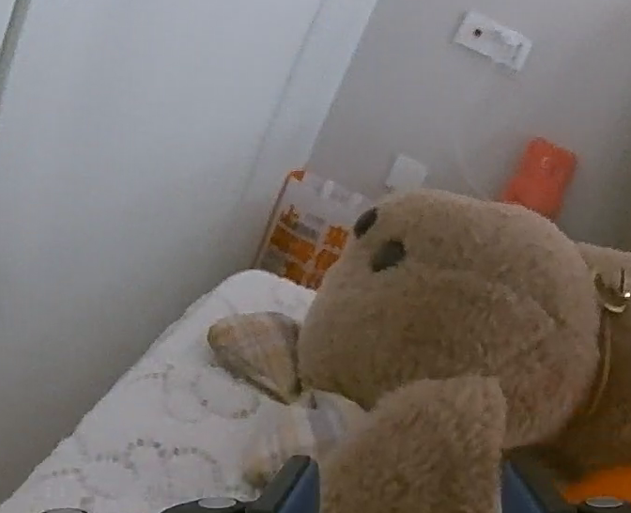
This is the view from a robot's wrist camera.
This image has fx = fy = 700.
Operator: Work out how far the point at (x=159, y=155) is from the brown teddy bear at (x=500, y=321).
(A) 40.2 centimetres
(B) 64.0 centimetres
Robot: (B)
Operator: Work out how far the white bedspread at (x=161, y=425) is from the point at (x=428, y=470).
(A) 9.4 centimetres
(B) 62.8 centimetres
(C) 33.4 centimetres
(D) 17.7 centimetres
Robot: (A)
Operator: Work out how far the point at (x=78, y=111) is from the point at (x=436, y=3).
(A) 81.1 centimetres
(B) 118.1 centimetres
Robot: (B)
Operator: Work out how far the point at (x=18, y=244) is from the point at (x=243, y=394).
(A) 38.3 centimetres
(B) 80.2 centimetres
Robot: (A)
Operator: How far is the brown teddy bear at (x=500, y=321) from me, looking through this camera?
(A) 5.2 centimetres
(B) 23.4 centimetres
(C) 11.0 centimetres
Robot: (B)
Operator: Of the two, the white bedspread at (x=161, y=425) and the point at (x=78, y=111), which is closest to the camera?
(A) the point at (x=78, y=111)
(B) the white bedspread at (x=161, y=425)
Robot: (B)
